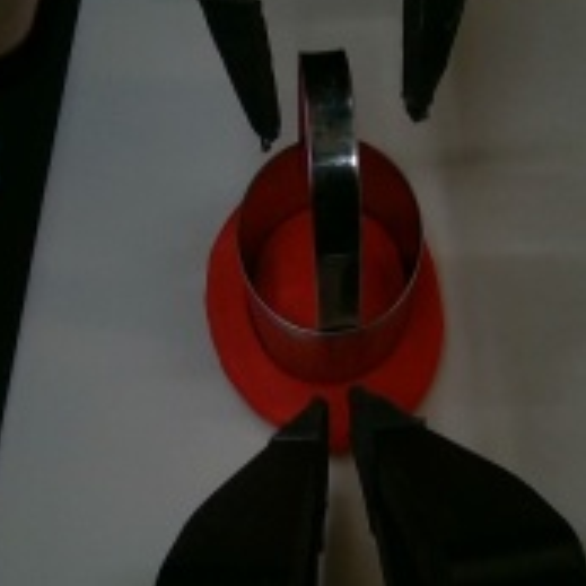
Which is closest to the camera between the flat red dough disc @ 252,337 and the round metal cutter @ 330,262?
round metal cutter
Give me the range from the camera to the white cutting board @ 574,404. Report lengths in mm. Roughly is fine. Digits only.
160
The spot at 438,387 — depth (mm)? Roughly is fine. Digits only.
166
which of the spot at 320,177 and the spot at 69,333 does the camera see from farther away
spot at 69,333
Where along the depth axis is the spot at 540,52, counting from the camera (mm)? Roughly is fine. Digits only.
221
Checking: how far is the spot at 584,370 from my camera right now (mm)? Roughly is fine. Digits only.
164
The spot at 79,387 — depth (mm)? Roughly is fine. Digits only.
176
Could you check if the spot at 72,425 is closer to the camera than 360 mm? (Y/N)
Y
